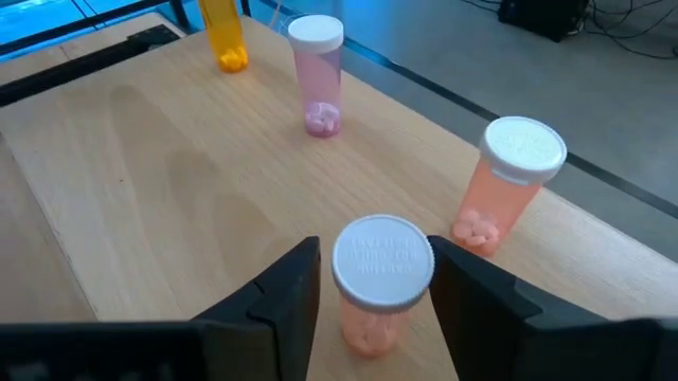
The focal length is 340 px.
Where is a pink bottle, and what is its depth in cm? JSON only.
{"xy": [316, 31], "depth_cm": 16.0}
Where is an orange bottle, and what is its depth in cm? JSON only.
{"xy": [219, 16], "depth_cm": 22.0}
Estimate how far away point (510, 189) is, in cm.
11.8
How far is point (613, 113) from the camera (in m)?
1.72
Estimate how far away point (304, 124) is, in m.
0.21
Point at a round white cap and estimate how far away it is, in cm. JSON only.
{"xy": [382, 254], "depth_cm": 8.6}
